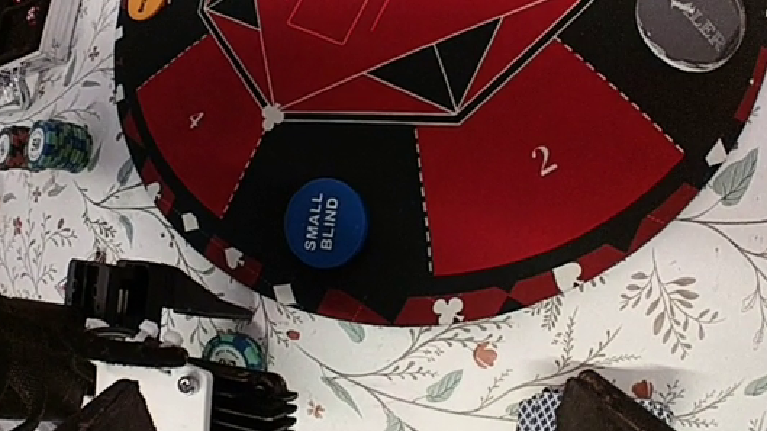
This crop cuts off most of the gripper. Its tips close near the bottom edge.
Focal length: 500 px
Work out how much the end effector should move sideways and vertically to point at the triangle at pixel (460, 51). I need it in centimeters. right by 5.8 centimetres, then up by 3.0 centimetres
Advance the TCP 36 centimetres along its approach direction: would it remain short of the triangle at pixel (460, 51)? nope
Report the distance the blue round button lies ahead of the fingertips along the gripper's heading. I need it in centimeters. 16.2 centimetres
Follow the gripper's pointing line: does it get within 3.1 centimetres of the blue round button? nope
